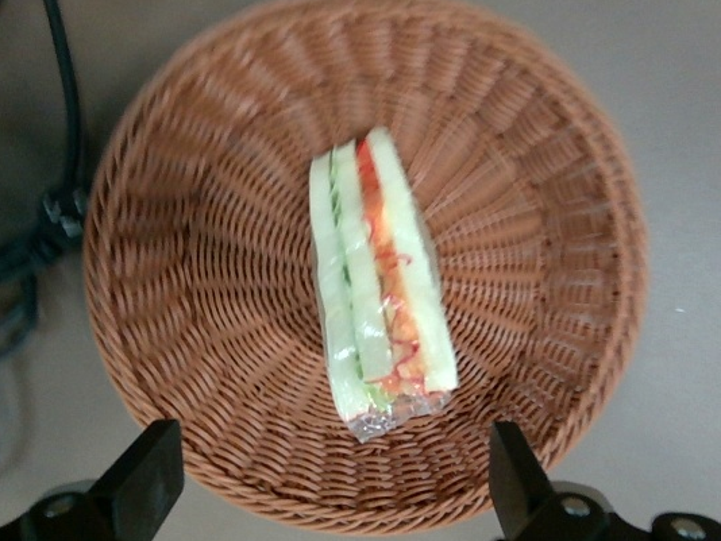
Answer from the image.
Operator: Compute the depth of the sandwich at [378, 283] in camera coordinates. Tell me briefly.
Robot: Estimated at 22.9 cm.
Operator: Report the point-to-point distance between the sandwich at [378, 283] and point [594, 186]. Answer in a sentence.
Robot: They're about 13.0 cm apart.
Operator: distance from point [430, 292] to point [182, 154]? Tell me briefly.
Robot: About 15.8 cm.
Operator: What's the z-distance of point [659, 394] from the camera? Answer in a sentence.
Robot: Its depth is about 33.9 cm.
